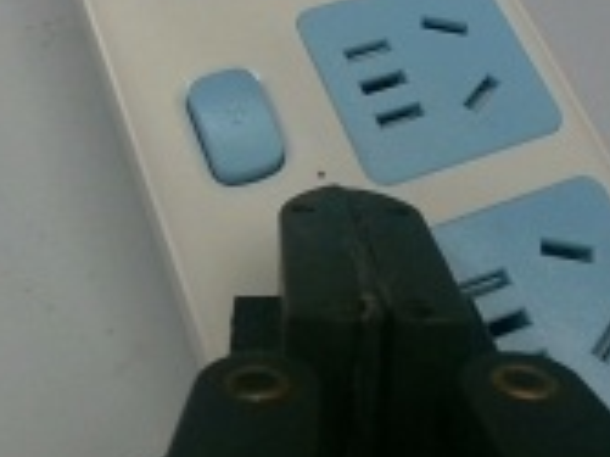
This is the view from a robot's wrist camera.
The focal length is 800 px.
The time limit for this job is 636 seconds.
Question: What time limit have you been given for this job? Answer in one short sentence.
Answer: The time limit is 636 seconds.

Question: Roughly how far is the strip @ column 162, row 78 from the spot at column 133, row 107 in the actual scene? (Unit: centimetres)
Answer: approximately 0.7 cm

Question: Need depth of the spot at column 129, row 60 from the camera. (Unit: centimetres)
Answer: approximately 12.5 cm

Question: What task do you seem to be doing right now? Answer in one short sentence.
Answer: I seem to be reaching toward a power strip, perhaps to press its switch.

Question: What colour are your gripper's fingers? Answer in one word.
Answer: Black

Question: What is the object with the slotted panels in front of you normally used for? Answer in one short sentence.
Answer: It is used to supply electricity to several plugged-in devices.

